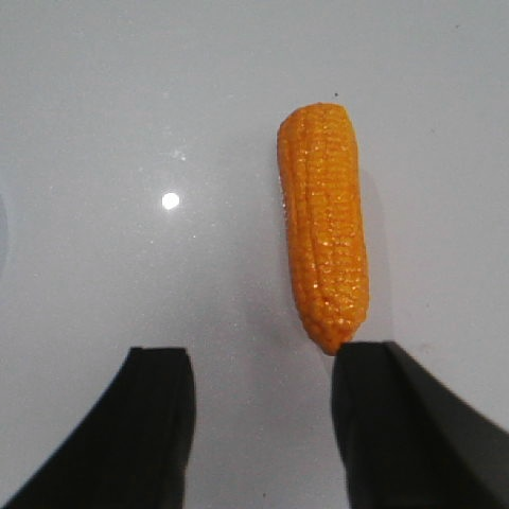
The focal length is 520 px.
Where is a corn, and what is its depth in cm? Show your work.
Location: (316, 138)
Endpoints: (288, 232), (361, 226)
Apparent span = √((361 − 288)² + (232 − 226)²) = 73 px
Physical span ≈ 3.7 cm
Distance = focal length × physical span ÷ apparent span = 520 × 3.7 ÷ 73 = 26.4 cm
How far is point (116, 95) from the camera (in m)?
0.360
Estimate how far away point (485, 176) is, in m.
0.299
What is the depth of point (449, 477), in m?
0.076
